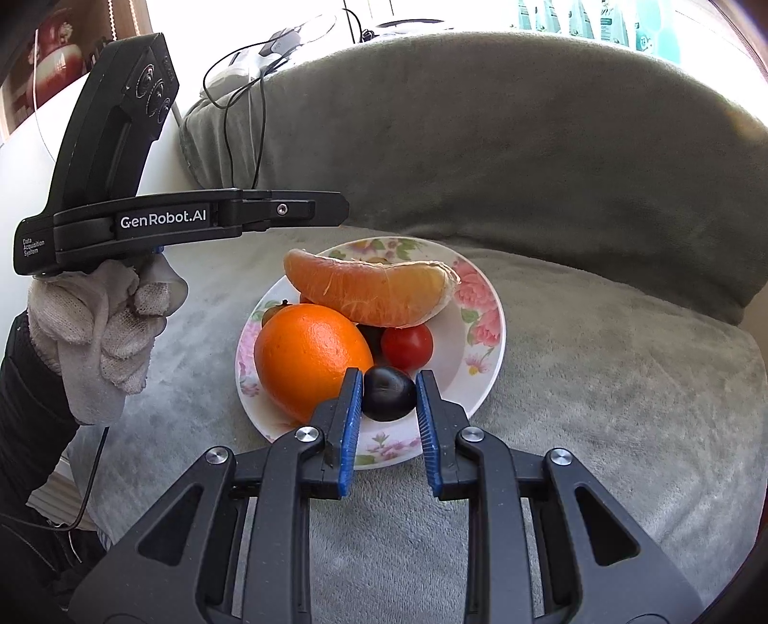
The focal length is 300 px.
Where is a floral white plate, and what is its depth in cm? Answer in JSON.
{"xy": [470, 330], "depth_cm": 17.8}
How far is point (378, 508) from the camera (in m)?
0.130
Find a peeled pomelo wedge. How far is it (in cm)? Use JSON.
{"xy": [406, 293], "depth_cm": 15.1}
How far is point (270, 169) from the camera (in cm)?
34.8
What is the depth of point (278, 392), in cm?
13.8
